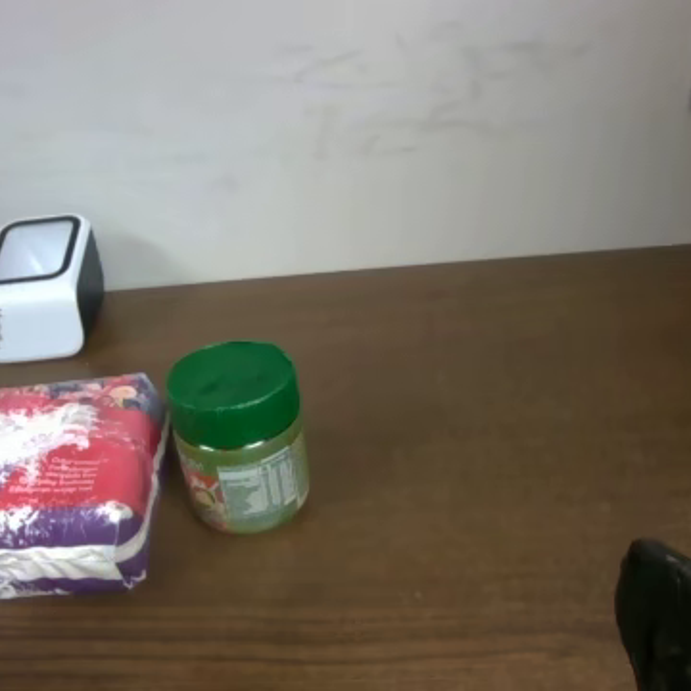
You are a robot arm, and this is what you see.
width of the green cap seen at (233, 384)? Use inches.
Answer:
2.5 inches
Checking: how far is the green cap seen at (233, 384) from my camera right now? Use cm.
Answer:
30.6 centimeters
